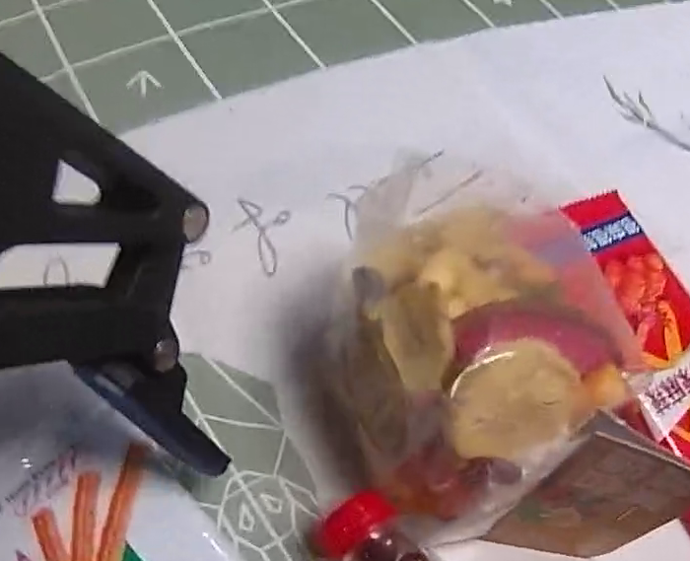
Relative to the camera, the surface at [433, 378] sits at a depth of 0.167 m.
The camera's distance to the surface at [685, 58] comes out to 0.366 m.
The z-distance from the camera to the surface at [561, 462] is 0.164 m.
